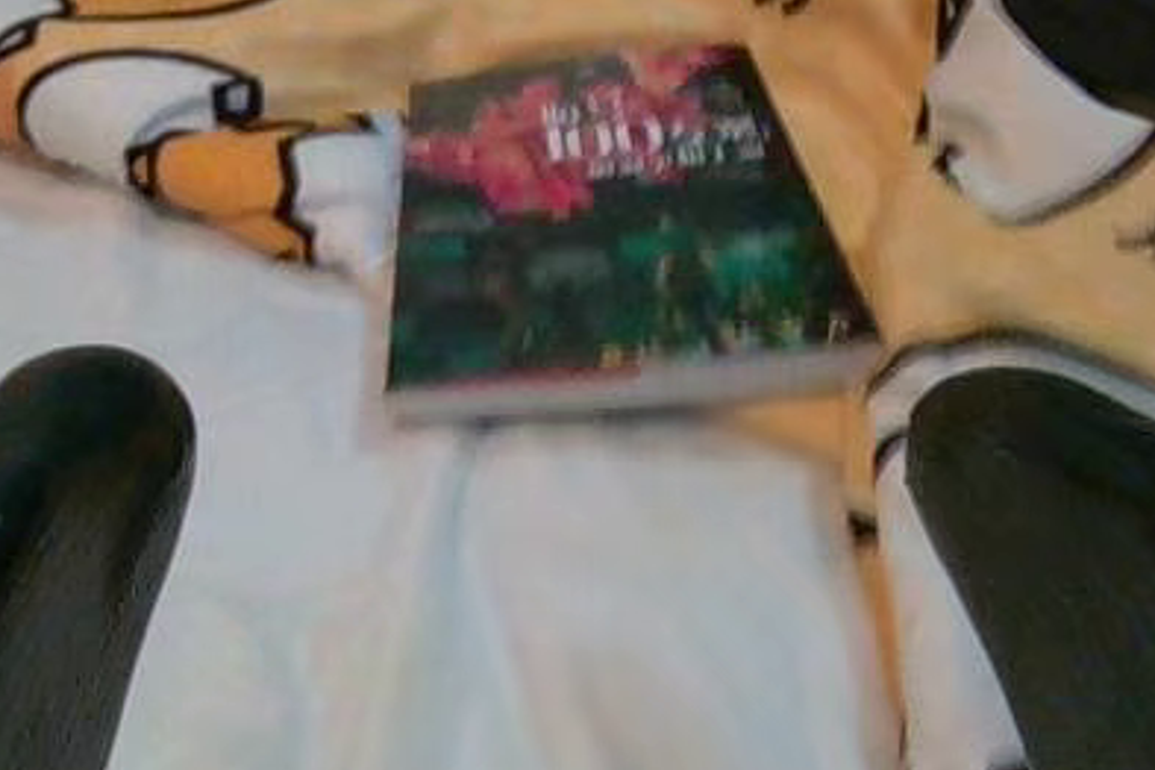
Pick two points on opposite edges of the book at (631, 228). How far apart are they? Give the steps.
Real size ≈ 13.7 cm
Edge pixels: (398, 246), (820, 215)
Size in the image = √((820 − 398)² + (246 − 215)²) = 423 px
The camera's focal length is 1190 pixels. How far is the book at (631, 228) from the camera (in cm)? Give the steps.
Distance = focal length × real size ÷ size in the image = 1190 × 13.7 ÷ 423 = 38.5 cm
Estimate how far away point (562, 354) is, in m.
0.34
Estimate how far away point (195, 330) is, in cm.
39.2
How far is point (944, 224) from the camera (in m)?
0.36
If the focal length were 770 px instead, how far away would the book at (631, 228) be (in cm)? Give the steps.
Distance = focal length × real size ÷ size in the image = 770 × 13.7 ÷ 423 = 24.9 cm
